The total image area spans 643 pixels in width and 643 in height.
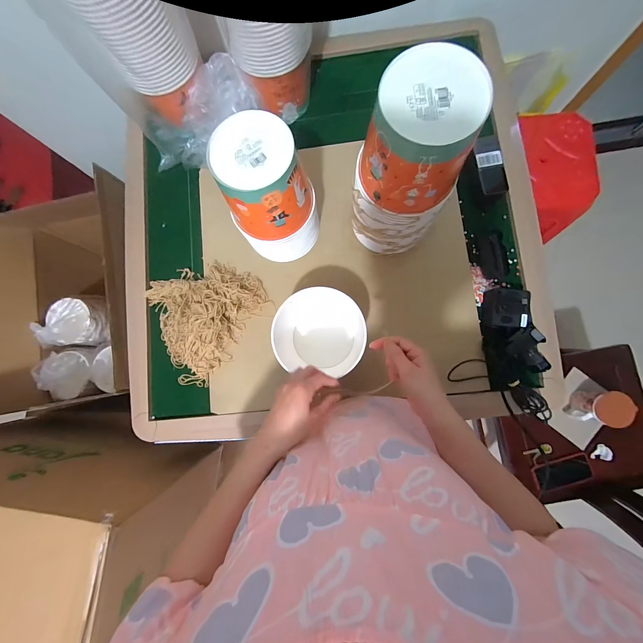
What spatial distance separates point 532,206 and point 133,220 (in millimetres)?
925

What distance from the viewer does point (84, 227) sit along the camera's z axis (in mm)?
1118

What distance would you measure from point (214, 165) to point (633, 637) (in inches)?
23.48

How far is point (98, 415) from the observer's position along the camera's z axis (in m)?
1.19

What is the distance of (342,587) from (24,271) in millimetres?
1411

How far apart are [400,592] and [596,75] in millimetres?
1610

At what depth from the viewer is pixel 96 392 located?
1004mm

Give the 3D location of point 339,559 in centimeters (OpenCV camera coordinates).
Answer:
(1.4, 18.4, 21.4)

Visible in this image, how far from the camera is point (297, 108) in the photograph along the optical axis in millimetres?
664

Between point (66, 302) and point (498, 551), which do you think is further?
point (66, 302)

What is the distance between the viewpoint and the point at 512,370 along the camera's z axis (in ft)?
1.81

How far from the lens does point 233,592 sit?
0.696ft

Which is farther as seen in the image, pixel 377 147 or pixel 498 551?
pixel 377 147

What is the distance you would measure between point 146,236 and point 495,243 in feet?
2.67

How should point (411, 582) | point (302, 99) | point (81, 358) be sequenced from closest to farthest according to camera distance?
1. point (411, 582)
2. point (302, 99)
3. point (81, 358)

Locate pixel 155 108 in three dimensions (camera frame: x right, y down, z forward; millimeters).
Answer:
(-379, -487, 633)

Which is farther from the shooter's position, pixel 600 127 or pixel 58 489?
pixel 600 127

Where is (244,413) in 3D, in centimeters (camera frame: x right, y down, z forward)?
(-17.1, 20.3, 61.4)

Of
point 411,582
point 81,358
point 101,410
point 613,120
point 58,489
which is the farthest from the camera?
point 613,120

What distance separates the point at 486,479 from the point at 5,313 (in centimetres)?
147.2

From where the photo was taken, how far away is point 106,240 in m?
0.78

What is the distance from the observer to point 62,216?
1.07m

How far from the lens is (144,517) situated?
57.5 centimetres
